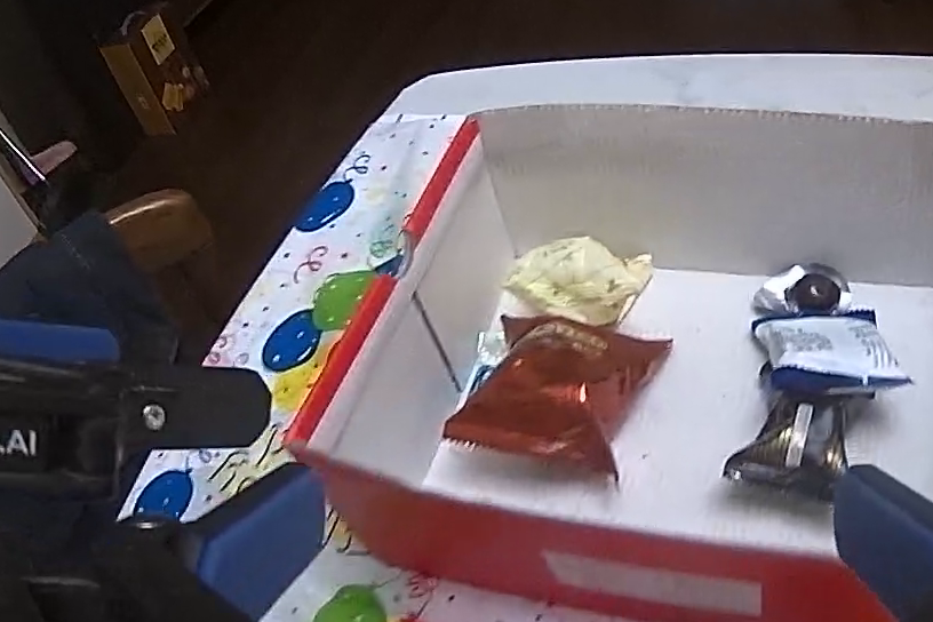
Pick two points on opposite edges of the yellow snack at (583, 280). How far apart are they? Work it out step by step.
Actual span ≈ 6.2 cm
Opposite edges: (518, 261), (637, 296)
Span in the image = √((637 − 518)² + (296 − 261)²) = 124 px
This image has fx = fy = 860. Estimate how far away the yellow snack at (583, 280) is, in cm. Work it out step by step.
Distance = focal length × actual span ÷ span in the image = 860 × 6.2 ÷ 124 = 43.0 cm
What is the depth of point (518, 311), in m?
0.477
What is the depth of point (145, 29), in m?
2.059
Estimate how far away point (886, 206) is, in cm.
40.5
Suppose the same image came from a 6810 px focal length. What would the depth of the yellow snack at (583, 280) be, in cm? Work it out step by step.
Distance = focal length × actual span ÷ span in the image = 6810 × 6.2 ÷ 124 = 340.5 cm
